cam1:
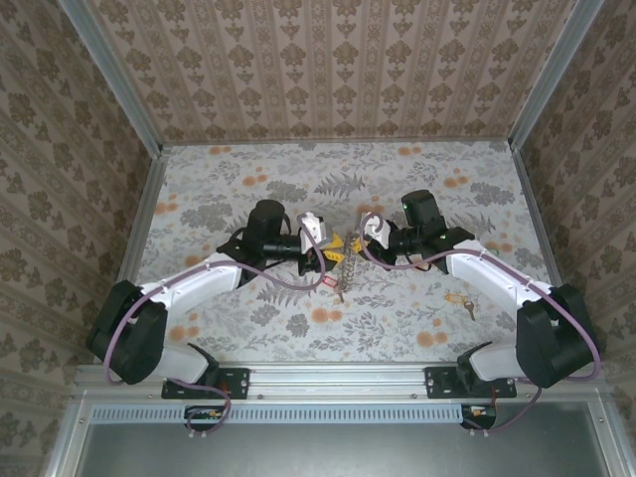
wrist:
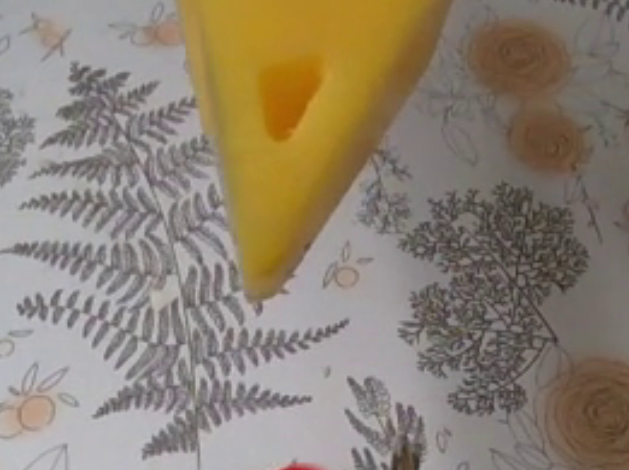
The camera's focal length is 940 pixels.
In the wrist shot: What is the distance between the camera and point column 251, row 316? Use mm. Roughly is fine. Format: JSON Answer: {"answer_mm": 289}
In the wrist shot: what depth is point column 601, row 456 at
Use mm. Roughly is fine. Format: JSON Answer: {"answer_mm": 260}
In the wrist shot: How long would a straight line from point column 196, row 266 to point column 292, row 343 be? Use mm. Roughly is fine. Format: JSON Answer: {"answer_mm": 41}
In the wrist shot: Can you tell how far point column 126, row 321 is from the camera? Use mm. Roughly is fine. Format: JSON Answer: {"answer_mm": 289}
